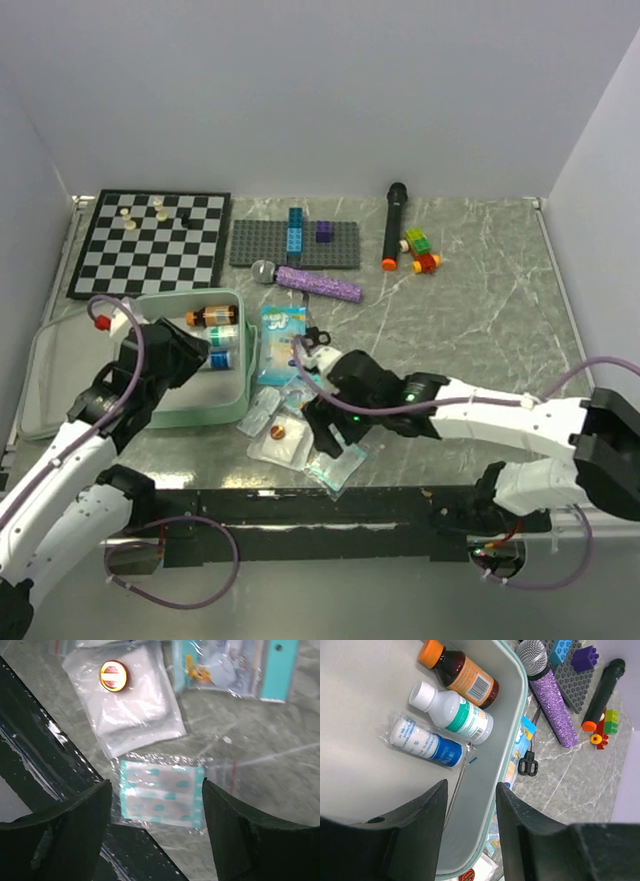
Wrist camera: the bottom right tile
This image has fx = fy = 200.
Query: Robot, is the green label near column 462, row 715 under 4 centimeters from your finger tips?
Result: No.
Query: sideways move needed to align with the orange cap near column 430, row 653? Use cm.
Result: Should be 4.8 centimeters to the left.
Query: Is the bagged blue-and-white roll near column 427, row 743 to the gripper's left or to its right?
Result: Should be left.
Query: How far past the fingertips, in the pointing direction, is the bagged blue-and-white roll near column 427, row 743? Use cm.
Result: The bagged blue-and-white roll near column 427, row 743 is 7.1 centimeters ahead.
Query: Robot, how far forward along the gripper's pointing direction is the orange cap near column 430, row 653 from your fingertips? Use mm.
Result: Around 138 millimeters to go.
